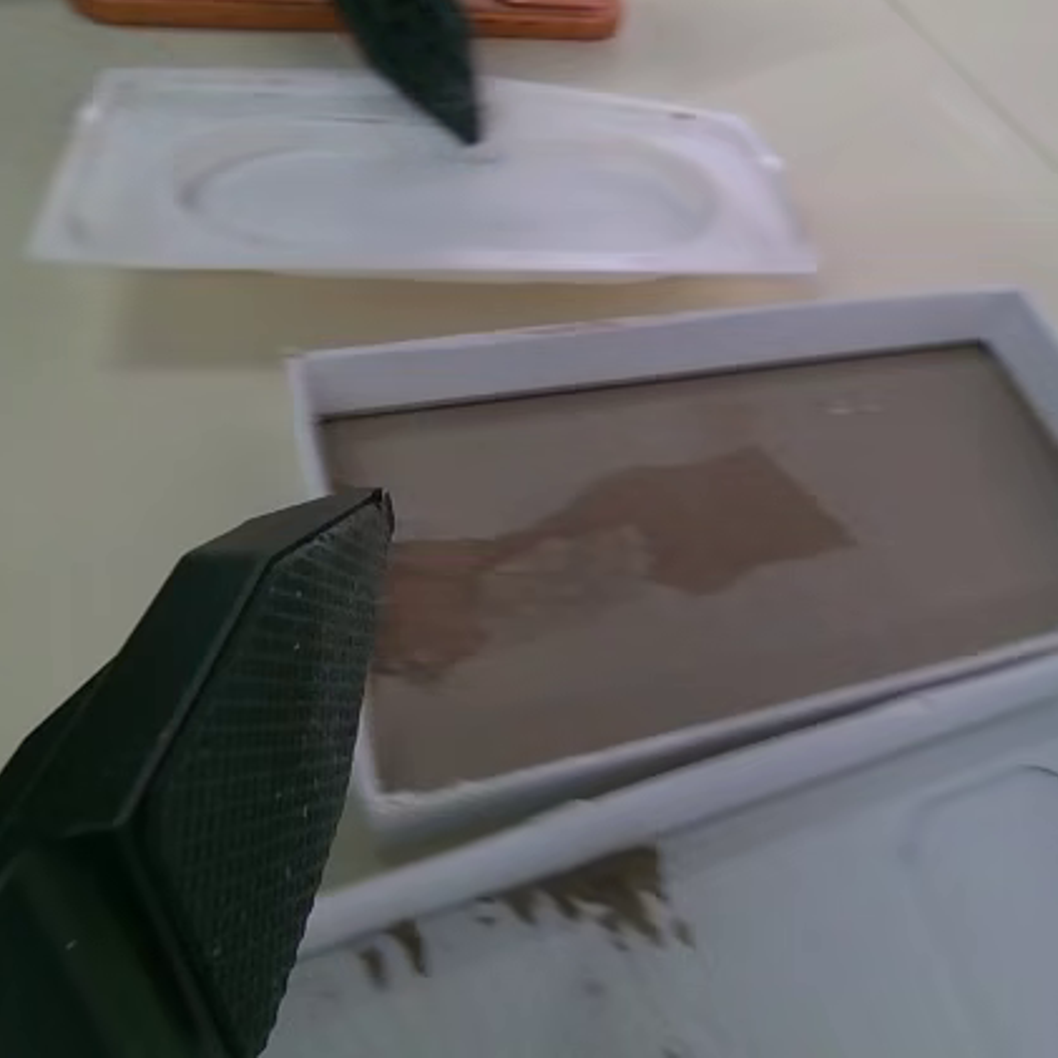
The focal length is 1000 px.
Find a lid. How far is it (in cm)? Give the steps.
Pixel: (307, 172)
Endpoints: (64, 163), (782, 188)
Apparent size = sqrt((782 - 64)^2 + (188 - 163)^2) = 718 px
Physical size: about 19.0 cm
Distance from the camera = focal length * physical size / apparent size = 1000 * 19.0 / 718 = 26.5 cm
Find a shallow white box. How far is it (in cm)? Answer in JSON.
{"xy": [652, 348], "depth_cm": 22.9}
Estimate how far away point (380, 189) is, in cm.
25.8
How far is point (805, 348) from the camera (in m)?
0.247
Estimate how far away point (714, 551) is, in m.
0.206
